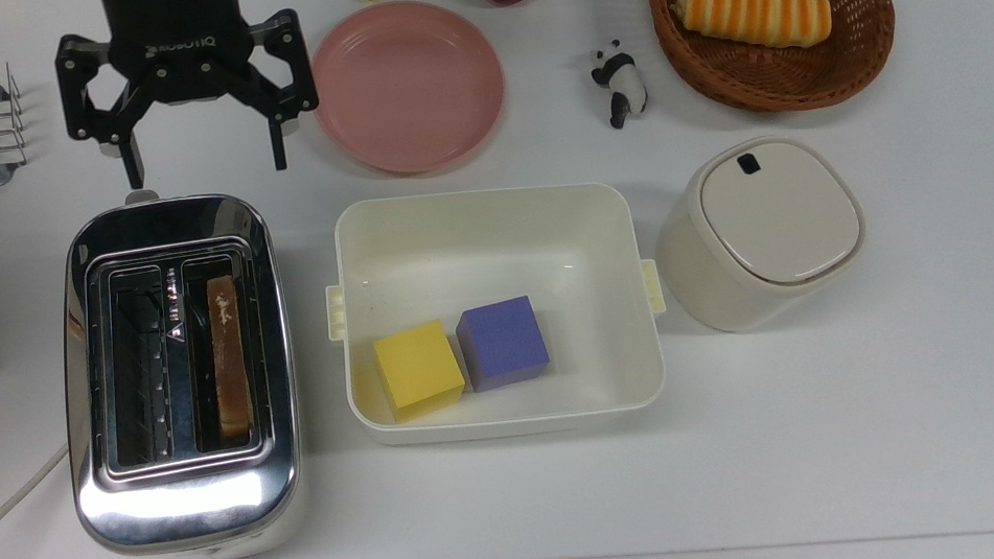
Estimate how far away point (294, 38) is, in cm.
54.3
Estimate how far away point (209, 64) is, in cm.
53.8
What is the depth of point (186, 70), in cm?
54.7
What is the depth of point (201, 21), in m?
0.506
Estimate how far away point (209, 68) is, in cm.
54.0
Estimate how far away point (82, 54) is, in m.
0.539
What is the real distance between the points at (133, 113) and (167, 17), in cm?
8.1
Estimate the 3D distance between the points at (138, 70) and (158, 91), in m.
0.016
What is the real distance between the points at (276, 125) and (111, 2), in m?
0.128
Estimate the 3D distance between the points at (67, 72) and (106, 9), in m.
0.049
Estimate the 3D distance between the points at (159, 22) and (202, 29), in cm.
2.3
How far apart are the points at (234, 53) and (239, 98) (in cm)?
2.8
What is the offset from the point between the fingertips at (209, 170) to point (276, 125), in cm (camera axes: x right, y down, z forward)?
4.7, -2.8, -2.7
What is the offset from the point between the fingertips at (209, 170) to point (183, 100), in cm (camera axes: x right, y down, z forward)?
-0.7, -4.1, -4.7
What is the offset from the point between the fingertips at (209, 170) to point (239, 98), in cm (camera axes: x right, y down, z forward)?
2.8, -4.3, -5.0
